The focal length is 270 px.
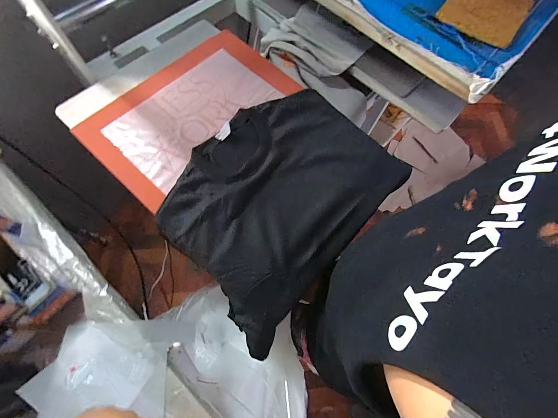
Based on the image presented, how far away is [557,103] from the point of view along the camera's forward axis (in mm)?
1397

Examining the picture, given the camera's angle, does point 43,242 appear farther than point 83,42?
No

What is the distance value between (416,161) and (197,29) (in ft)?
5.01

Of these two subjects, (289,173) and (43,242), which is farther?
(43,242)

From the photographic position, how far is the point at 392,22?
1.733 feet

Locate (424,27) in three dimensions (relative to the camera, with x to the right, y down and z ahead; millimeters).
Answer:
(278, -347, 521)

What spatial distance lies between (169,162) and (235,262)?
0.23 meters

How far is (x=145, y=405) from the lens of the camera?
1.553ft

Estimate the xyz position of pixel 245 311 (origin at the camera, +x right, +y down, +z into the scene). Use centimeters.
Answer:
(-5.6, 17.2, 45.7)

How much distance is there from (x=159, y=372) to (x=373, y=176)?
1.816ft

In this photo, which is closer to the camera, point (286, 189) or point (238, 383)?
point (286, 189)

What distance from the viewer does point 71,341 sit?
1.677ft

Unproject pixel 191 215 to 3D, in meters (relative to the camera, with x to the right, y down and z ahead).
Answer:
(-0.150, 0.011, 0.472)

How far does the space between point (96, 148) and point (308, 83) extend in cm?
49.8

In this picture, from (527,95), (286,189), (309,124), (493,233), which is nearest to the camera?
(493,233)

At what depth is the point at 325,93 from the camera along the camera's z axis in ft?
2.36

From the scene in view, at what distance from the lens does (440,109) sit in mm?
626

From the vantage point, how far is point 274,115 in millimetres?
554

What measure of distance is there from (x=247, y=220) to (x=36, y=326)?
0.43m

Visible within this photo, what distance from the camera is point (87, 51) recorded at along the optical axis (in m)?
0.73

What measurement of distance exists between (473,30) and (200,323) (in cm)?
96.8

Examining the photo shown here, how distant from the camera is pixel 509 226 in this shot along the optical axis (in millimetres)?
195

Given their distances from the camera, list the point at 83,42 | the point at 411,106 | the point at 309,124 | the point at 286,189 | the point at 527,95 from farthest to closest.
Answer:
the point at 527,95, the point at 83,42, the point at 411,106, the point at 309,124, the point at 286,189
